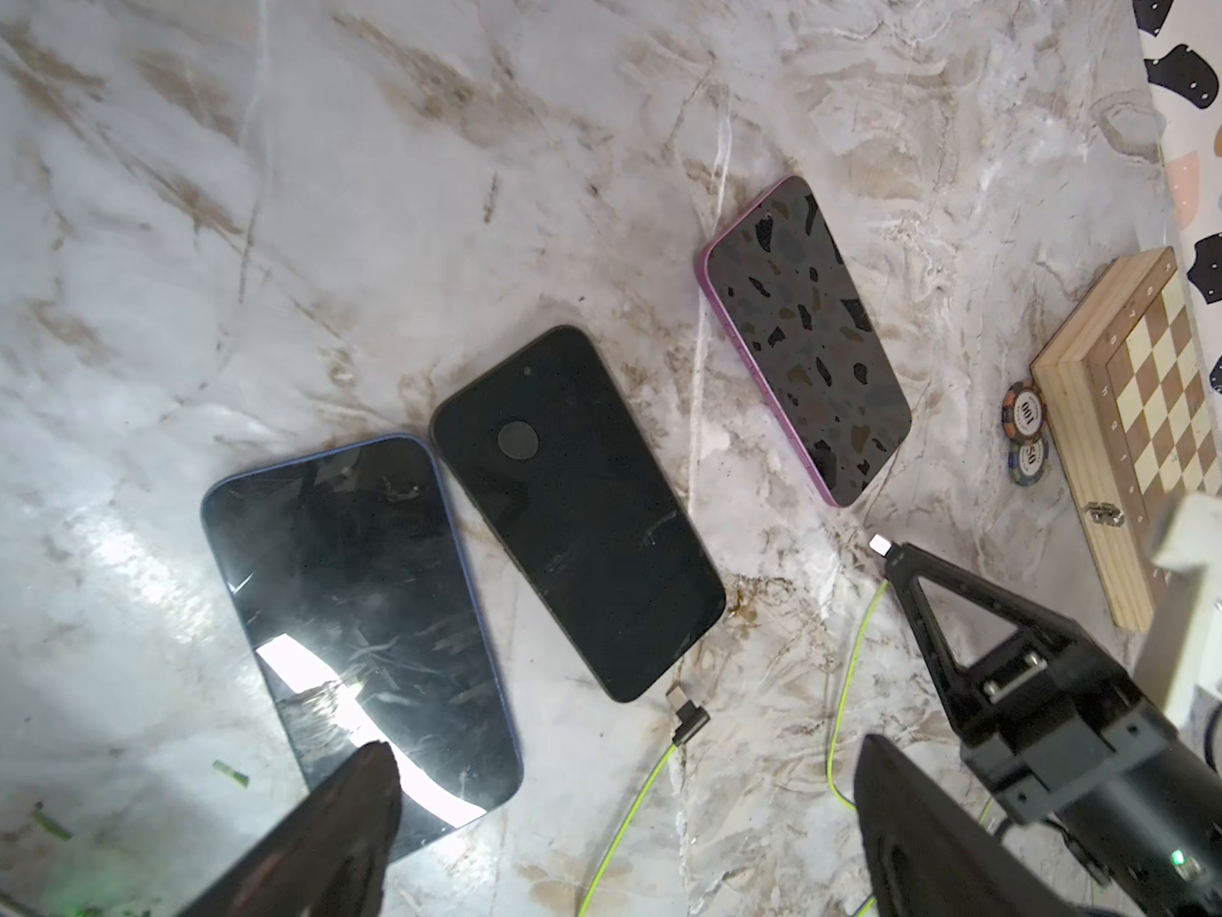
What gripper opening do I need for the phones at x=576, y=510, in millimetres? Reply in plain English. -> The phones at x=576, y=510 measures 70 millimetres across.
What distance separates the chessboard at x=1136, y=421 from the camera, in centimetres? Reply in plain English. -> The estimated depth of the chessboard at x=1136, y=421 from the camera is 34.4 centimetres.
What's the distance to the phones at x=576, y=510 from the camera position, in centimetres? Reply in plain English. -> The z-distance from the camera to the phones at x=576, y=510 is 21.3 centimetres.
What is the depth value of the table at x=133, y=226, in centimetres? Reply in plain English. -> The z-distance from the camera to the table at x=133, y=226 is 15.5 centimetres.
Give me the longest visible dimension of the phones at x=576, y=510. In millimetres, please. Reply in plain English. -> Physically, the phones at x=576, y=510 is about 144 millimetres in length.
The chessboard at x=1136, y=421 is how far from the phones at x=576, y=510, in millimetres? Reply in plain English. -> Taking depth into account, the phones at x=576, y=510 and the chessboard at x=1136, y=421 are 382 millimetres apart.
